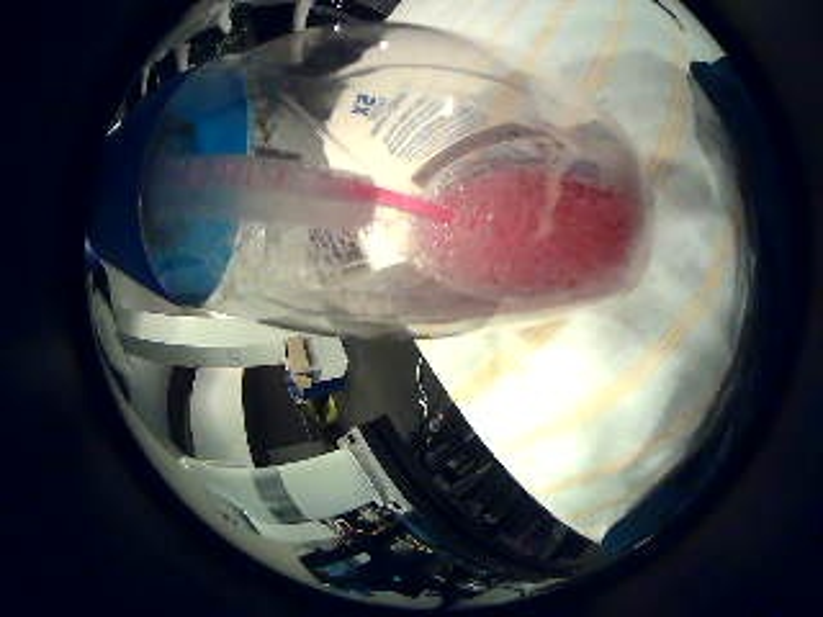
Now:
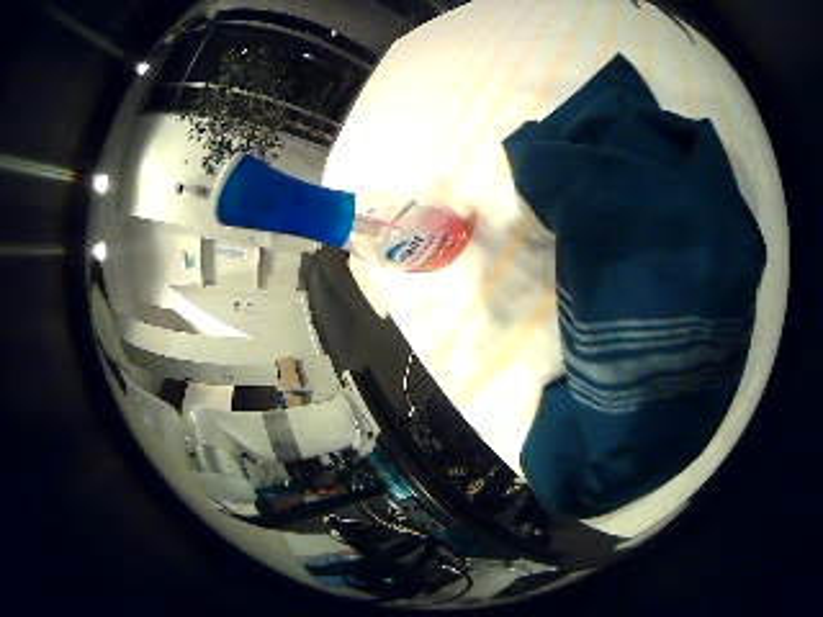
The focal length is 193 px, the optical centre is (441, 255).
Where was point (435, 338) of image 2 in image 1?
[517, 416]
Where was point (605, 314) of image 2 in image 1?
moved
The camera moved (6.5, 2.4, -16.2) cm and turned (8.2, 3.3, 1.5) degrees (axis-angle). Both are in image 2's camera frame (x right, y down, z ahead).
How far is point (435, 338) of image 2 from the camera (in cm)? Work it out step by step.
Match in image 1: (517, 416)
Lens distortion: too large to triangulate
Depth by eye ≈ 26.5 cm
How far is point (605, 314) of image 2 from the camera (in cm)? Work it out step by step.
Match in image 1: it moved, so can't triangulate
Depth by eye ≈ 9.5 cm
